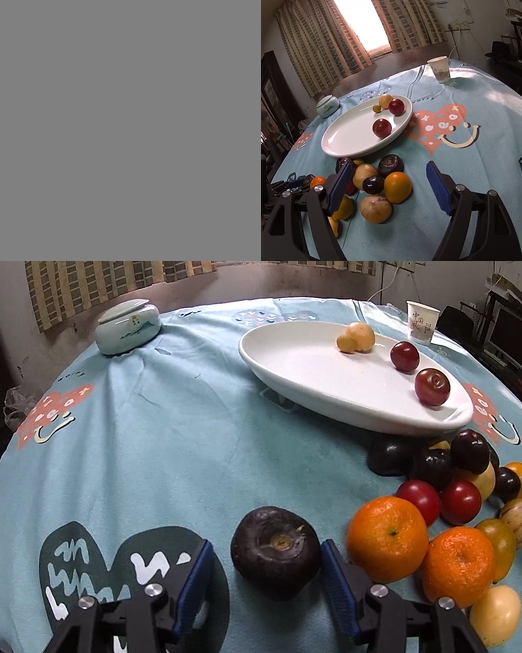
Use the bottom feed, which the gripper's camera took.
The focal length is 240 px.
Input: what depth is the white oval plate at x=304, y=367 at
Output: about 24.2 centimeters
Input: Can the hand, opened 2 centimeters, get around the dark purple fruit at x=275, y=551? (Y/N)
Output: N
